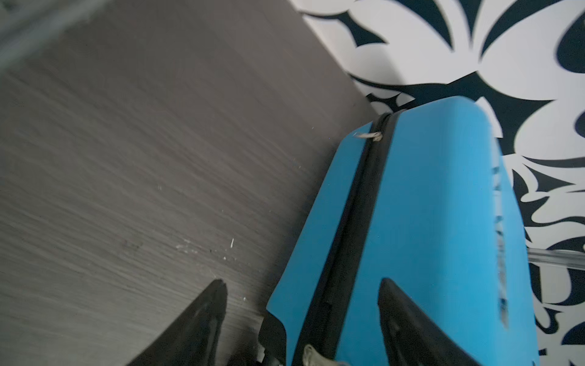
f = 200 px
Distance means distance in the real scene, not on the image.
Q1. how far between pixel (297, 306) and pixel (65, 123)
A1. 285 millimetres.

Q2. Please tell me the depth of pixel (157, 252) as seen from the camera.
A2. 221 millimetres.

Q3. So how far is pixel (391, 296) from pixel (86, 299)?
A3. 262 millimetres.

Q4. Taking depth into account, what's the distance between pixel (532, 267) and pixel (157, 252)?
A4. 1080 millimetres.

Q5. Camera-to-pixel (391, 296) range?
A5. 81 millimetres.

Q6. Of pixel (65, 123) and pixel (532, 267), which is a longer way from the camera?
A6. Pixel (532, 267).

